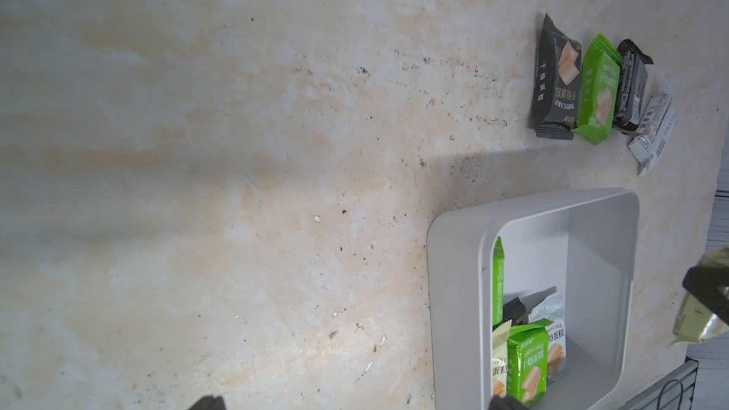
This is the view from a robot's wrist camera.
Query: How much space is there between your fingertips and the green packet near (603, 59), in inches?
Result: roughly 14.1 inches
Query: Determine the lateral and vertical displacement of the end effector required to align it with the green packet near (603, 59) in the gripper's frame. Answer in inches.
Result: right: 9.5 inches, up: 4.1 inches
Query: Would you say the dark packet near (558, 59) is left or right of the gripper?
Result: right
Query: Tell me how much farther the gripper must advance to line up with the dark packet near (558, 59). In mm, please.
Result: roughly 214 millimetres
